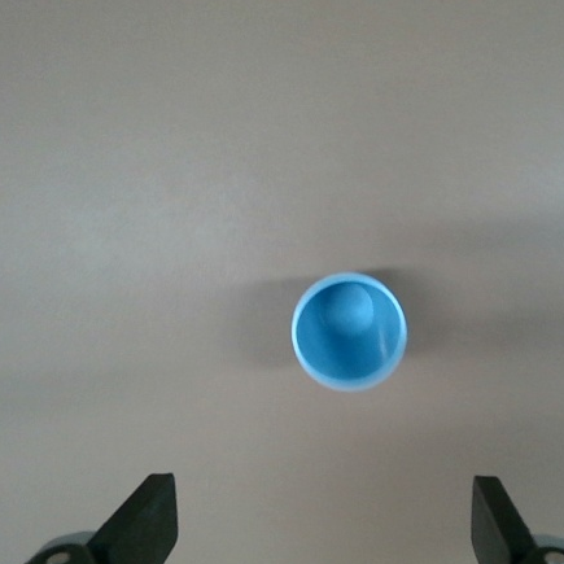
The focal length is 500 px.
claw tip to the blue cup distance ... 27.3 cm
